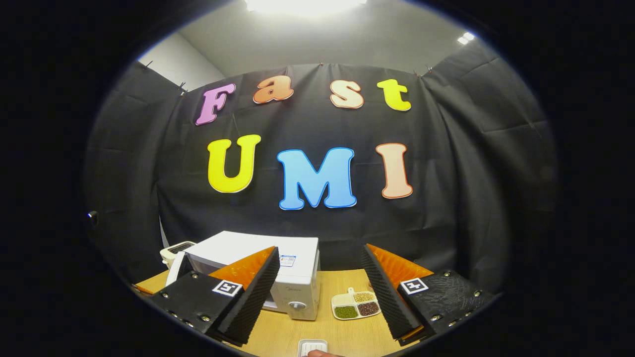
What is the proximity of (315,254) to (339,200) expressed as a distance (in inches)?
13.06

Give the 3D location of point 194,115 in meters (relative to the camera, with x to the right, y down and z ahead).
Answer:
(-0.797, -0.480, 0.697)

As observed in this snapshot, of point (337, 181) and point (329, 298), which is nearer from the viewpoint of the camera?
point (329, 298)

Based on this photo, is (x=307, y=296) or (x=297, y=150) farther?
(x=297, y=150)

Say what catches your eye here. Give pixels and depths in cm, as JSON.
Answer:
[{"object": "microwave", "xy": [301, 269], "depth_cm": 32.0}]

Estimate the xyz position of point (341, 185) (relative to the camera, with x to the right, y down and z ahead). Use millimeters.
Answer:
(98, 20, 703)

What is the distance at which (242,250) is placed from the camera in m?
0.40

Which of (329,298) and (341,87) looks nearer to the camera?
(329,298)

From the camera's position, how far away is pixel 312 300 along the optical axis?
10.90 inches

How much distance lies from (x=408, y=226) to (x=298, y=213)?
52.5cm

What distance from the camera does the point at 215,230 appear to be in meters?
0.67

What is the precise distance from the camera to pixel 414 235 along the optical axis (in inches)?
24.90

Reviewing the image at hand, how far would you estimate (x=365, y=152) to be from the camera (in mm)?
718

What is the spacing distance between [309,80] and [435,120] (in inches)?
30.90

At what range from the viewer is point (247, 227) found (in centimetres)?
68.0

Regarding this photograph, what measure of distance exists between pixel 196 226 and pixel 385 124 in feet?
3.96

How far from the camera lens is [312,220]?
69.1cm

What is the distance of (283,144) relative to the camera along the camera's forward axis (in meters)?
0.71
